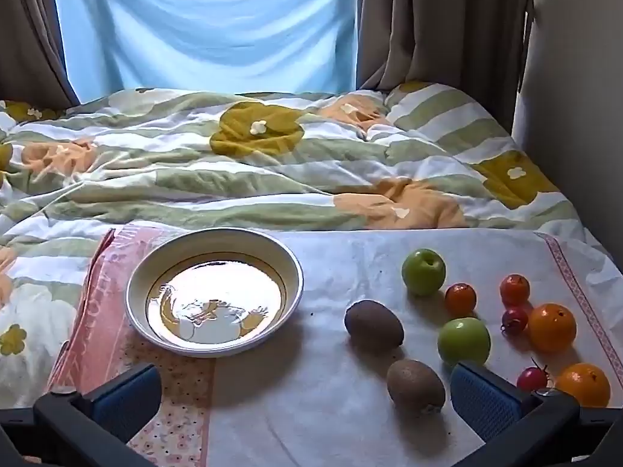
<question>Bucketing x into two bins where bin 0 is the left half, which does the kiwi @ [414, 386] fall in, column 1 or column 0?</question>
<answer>column 1</answer>
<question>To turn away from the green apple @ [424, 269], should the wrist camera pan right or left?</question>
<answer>left</answer>
